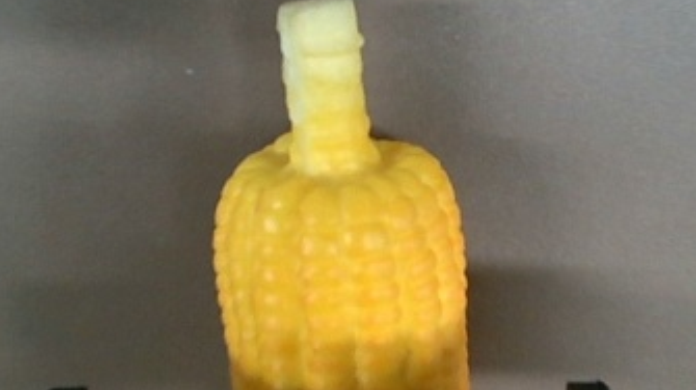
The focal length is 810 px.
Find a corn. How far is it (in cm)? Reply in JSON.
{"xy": [341, 274], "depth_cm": 14.1}
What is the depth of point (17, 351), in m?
0.189
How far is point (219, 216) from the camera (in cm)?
15.5
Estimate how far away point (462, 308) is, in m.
0.156
